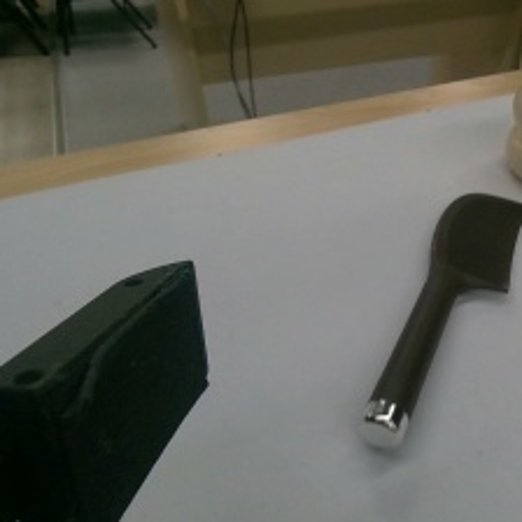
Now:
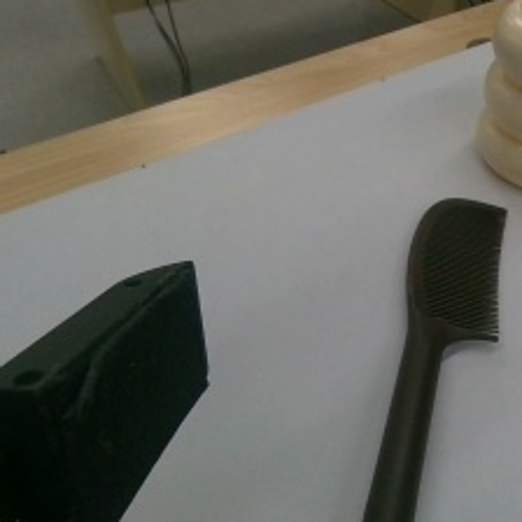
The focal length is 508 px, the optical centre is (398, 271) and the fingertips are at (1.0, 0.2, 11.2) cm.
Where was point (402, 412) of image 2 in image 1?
[414, 322]
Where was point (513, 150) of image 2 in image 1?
out of view
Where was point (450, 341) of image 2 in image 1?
[465, 289]
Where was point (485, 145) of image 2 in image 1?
[513, 157]
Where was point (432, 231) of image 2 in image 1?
[457, 211]
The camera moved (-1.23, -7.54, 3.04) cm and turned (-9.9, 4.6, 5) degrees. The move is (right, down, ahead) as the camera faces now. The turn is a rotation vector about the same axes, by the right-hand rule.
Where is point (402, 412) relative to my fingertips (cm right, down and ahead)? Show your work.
Match in image 1: (414, 322)
Lens distortion: small
Corrected for the turn = (414, 322) rotated by (9.9, -4.6, -5) degrees = (374, 234)
Disparity in y = 234 - 412 = -178 px
Pixels from centre = 234 - 271 = -37 px
Depth = (focal length · move down - pixels from centre · move ahead) / disparity = (508 · (-7.54) - (-37) · 3.04) / (-178) = (-3830.32 - (-112.48)) / (-178) = -3717.84 / (-178) = 20.9 cm
Right of the camera = (x - centre x) · depth / focal length = (402 - 398) · 20.9 / 508 = 0.2 cm
Down from the camera = (y - centre y) · depth / focal length = (412 - 271) · 20.9 / 508 = 5.8 cm
Offset = (right, down, depth) - fingertips = (0.2, 5.8, 20.9) - (1.0, 0.2, 11.2) = (-0.8, 5.6, 9.7) cm
Between the fingers? no
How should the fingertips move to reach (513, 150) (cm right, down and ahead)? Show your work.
Match in image 1: out of view, so can't triangulate
Estimated depth ≈ 31.8 cm
Right of the camera = (x - centre x) · depth / focal length = (513 - 398) · 31.8 / 508 = 7.2 cm
Down from the camera = (y - centre y) · depth / focal length = (150 - 271) · 31.8 / 508 = -7.6 cm
Offset = (right, down, depth) - fingertips = (7.2, -7.6, 31.8) - (1.0, 0.2, 11.2) = (6.2, -7.8, 20.6) cm
Between the fingers? no
